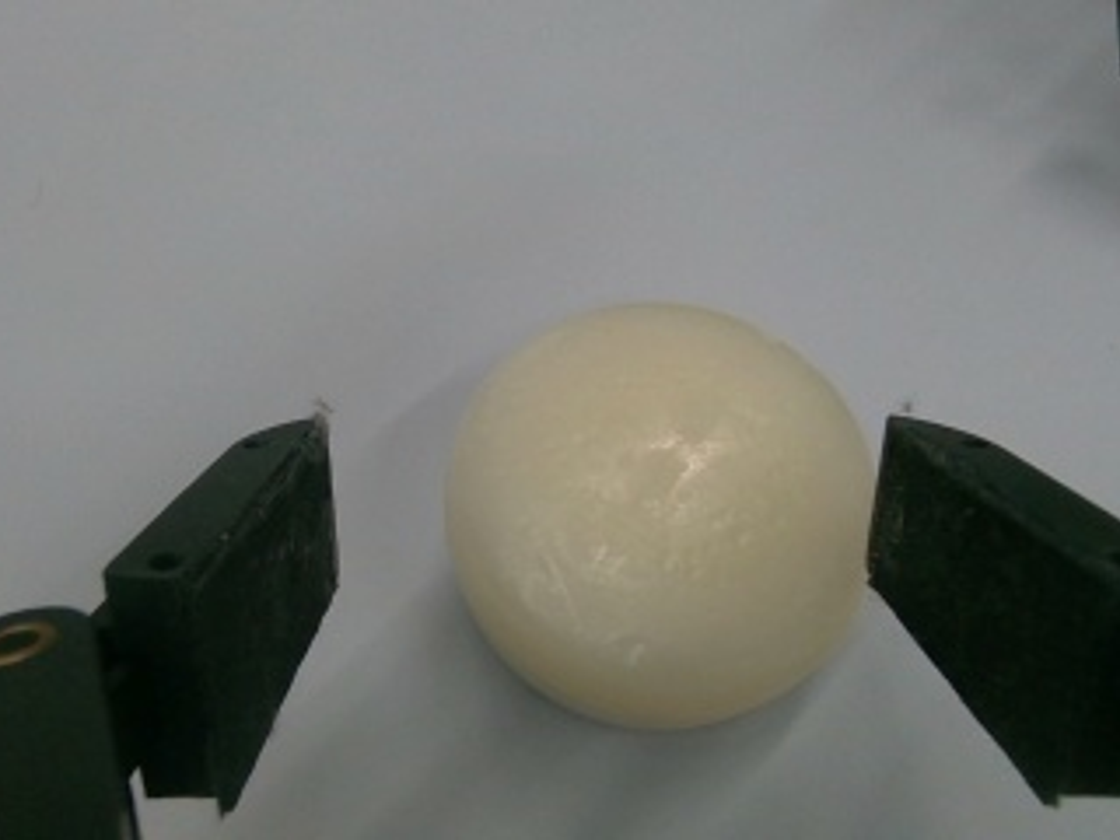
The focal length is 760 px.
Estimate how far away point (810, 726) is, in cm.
12.6
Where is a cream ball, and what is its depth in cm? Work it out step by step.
Pixel: (663, 477)
Endpoints: (446, 516), (866, 516)
Size in the image = 866 − 446 = 420 px
Real size ≈ 6.1 cm
Depth = focal length × real size / size in the image = 760 × 6.1 / 420 = 11.0 cm
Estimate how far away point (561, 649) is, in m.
0.105
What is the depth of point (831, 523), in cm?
10.9
